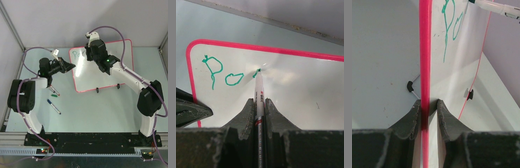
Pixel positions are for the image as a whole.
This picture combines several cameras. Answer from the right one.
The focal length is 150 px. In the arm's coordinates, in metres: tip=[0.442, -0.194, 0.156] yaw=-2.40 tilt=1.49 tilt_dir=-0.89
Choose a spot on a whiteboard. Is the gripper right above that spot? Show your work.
Whiteboard: pixel (425, 52)
Spot straight below the gripper: (374, 136)
Gap right in the picture ≈ -0.044 m (as if seen from straight overhead; perspective puts the point's pixel right of the landing spot)
Gap up in the picture ≈ 0.002 m
Picture right, in the arm's axes = (cos(yaw), sin(yaw)) = (cos(-2.40), sin(-2.40)) = (-0.737, -0.675)
Picture up, in the arm's axes = (-sin(yaw), cos(yaw)) = (0.675, -0.737)
Move = gap right × picture right + gap up × picture up = -0.044 × (-0.737, -0.675) + 0.002 × (0.675, -0.737) = (0.034, 0.028) m
Target = tip + move = (0.442, -0.194) + (0.034, 0.028) = (0.476, -0.166) m
Distance to move = √(0.034² + 0.028²) = 0.044 m
Lined up (within 0.02 m)? 0.044 ≥ 0.02, so no
